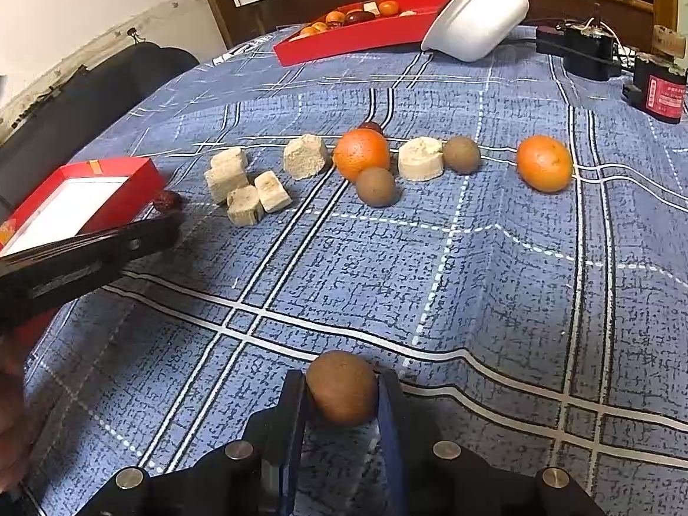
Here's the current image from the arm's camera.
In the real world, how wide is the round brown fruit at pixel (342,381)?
21 millimeters
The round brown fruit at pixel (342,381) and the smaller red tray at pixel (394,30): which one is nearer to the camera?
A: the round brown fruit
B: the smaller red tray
A
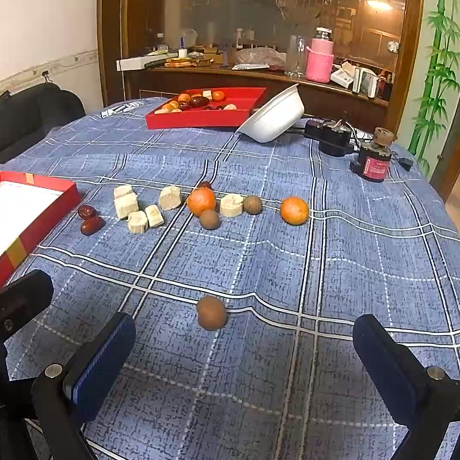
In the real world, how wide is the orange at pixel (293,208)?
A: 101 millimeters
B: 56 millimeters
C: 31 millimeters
C
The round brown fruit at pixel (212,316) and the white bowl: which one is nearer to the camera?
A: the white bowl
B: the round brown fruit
B
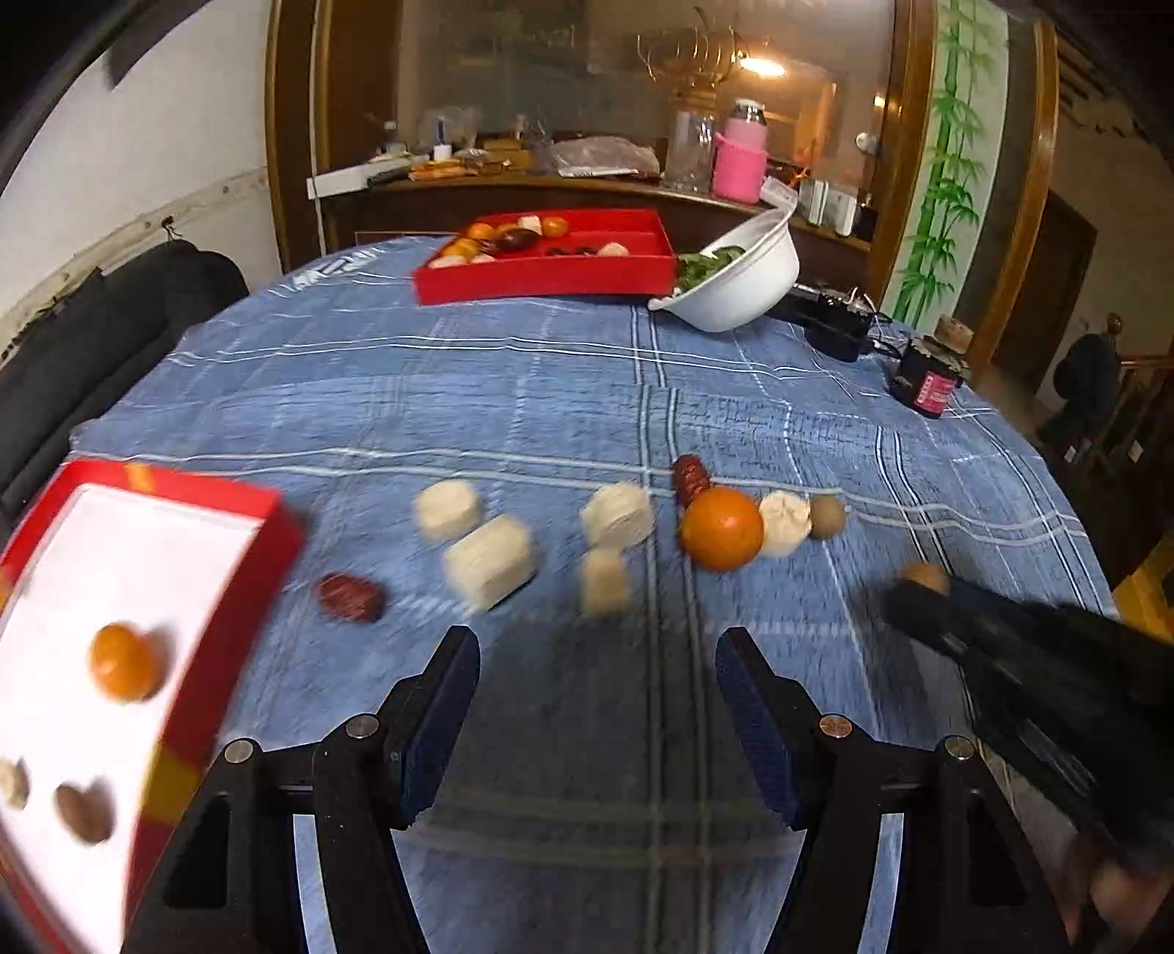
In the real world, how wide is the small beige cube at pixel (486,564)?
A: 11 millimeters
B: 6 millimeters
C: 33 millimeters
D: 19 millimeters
C
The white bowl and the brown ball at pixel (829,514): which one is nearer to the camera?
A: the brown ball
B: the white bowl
A
